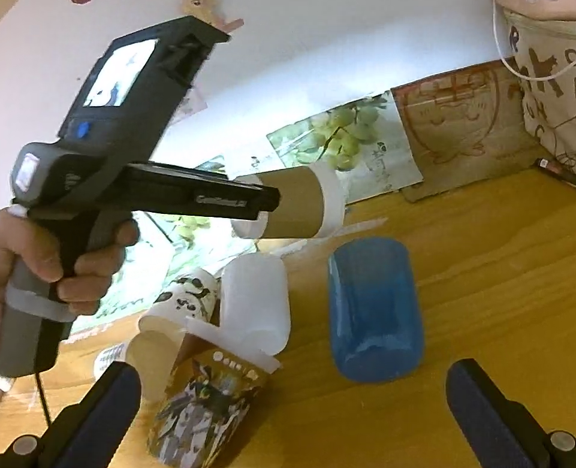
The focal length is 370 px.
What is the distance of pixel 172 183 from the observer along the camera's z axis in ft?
0.56

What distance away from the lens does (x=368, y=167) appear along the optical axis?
45.7 cm

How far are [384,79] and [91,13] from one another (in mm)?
348

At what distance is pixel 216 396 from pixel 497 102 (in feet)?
1.45

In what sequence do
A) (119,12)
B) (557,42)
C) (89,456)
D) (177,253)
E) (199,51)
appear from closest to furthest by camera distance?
(89,456), (199,51), (557,42), (119,12), (177,253)

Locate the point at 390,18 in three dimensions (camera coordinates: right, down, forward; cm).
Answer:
(10.7, -23.2, 33.7)

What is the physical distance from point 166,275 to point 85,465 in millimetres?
455

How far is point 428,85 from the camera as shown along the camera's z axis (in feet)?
1.25

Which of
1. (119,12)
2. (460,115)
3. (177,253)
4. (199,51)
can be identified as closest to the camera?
(199,51)

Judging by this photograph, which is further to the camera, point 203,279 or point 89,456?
point 203,279

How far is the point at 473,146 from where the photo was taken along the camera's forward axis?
1.338 feet

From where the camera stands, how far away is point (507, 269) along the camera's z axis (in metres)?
0.27

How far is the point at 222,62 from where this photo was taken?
1.233 ft

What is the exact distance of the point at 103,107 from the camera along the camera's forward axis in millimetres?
163

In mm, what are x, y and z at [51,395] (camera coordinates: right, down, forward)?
(-351, 231, 425)

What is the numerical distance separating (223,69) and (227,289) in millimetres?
241

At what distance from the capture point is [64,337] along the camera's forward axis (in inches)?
7.22

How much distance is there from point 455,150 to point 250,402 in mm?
369

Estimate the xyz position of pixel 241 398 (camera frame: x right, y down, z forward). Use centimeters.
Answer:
(-3.5, 12.1, 25.2)

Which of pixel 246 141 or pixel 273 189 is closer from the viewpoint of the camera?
pixel 273 189

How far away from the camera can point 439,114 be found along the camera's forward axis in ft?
1.32

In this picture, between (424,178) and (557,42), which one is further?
(424,178)

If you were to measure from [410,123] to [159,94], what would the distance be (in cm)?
33.5
